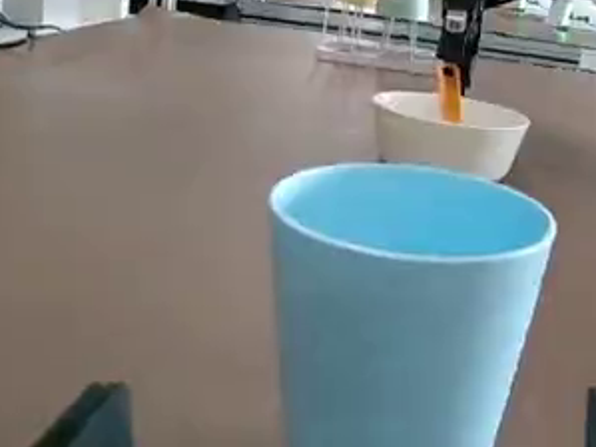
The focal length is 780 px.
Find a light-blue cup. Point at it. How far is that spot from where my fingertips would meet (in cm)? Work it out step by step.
Where the fingertips would meet: pixel (363, 396), depth ≈ 15.6 cm
Light-blue cup: pixel (407, 268), depth ≈ 17.9 cm
Ahead = object depth - fingertip depth = 17.9 - 15.6 = 2.3 cm
Right of the fingertips ≈ 0.9 cm
Down from the fingertips ≈ -2.2 cm
Distance = √(ahead² + right² + down²) = √(2.3² + 0.9² + (-2.2)²) = 3.3 cm
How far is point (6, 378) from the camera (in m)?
0.253
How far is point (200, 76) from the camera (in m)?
0.832
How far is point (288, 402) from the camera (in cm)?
21.4
